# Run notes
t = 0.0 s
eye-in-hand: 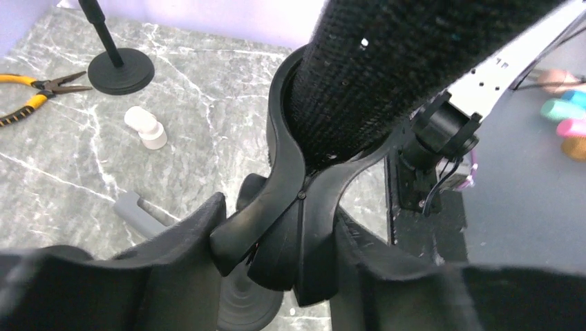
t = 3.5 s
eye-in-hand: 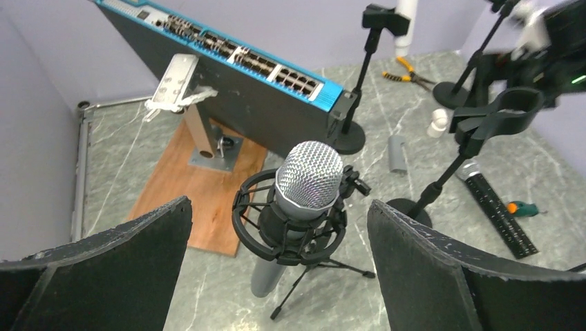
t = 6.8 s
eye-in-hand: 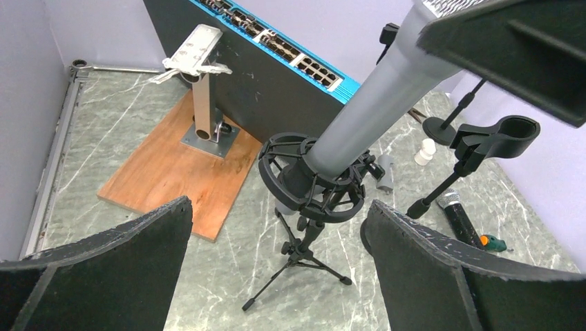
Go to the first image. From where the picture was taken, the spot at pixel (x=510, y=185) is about 53.2 cm away.
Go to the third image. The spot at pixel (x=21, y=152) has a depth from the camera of 48.8 cm.
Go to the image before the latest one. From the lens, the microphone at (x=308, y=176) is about 20.5 cm away.
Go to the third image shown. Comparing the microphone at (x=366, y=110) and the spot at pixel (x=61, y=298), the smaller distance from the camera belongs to the spot at pixel (x=61, y=298).
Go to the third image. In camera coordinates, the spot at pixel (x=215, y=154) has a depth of 63.2 cm.
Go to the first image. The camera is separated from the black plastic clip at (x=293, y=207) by 10.7 cm.
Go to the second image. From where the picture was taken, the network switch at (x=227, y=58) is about 42.4 cm away.
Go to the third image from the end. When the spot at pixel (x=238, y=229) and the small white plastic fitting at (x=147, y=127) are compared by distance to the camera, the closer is the spot at pixel (x=238, y=229).
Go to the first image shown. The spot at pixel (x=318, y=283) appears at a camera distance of 3.2 cm.
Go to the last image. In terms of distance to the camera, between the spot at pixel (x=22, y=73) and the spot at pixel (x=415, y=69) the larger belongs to the spot at pixel (x=22, y=73).
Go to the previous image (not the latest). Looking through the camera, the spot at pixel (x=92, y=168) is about 64.2 cm away.
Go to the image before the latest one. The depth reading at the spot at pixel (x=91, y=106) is 74.2 cm.
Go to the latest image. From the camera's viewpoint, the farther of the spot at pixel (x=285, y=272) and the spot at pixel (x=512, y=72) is the spot at pixel (x=285, y=272).
